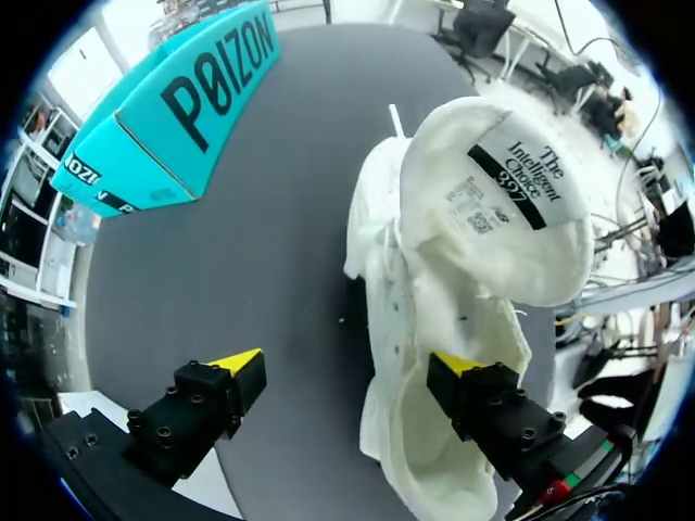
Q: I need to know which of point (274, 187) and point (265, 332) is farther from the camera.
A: Point (274, 187)
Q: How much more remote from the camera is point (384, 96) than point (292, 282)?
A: Approx. 6.1 cm
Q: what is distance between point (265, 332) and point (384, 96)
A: Approx. 33.2 cm
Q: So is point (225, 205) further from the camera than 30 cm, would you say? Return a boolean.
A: False
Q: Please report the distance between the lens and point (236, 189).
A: Approx. 22.2 cm
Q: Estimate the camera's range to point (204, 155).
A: Approx. 20.9 cm
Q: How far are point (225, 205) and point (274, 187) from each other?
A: Approx. 5.9 cm
